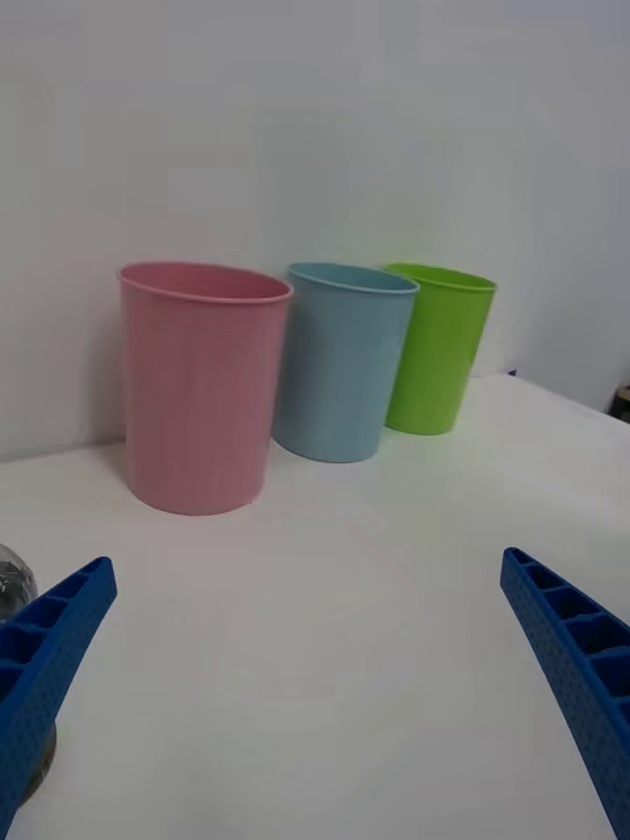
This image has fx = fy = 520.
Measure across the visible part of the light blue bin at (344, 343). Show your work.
Actual span ≈ 26.5 cm
Edge pixels: (329, 461), (355, 266)
Span in pixels = √((355 − 329)² + (461 − 266)²) = 197 px
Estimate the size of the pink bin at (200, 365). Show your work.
Actual span ≈ 26.7 cm
Edge pixels: (206, 265), (206, 513)
Span in pixels = 513 − 265 = 248 px
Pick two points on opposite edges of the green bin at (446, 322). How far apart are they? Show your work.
Actual span ≈ 25.9 cm
Edge pixels: (415, 432), (441, 268)
Span in pixels = √((441 − 415)² + (432 − 268)²) = 166 px
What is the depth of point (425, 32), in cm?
63.9
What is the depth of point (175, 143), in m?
0.529
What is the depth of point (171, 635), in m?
0.380
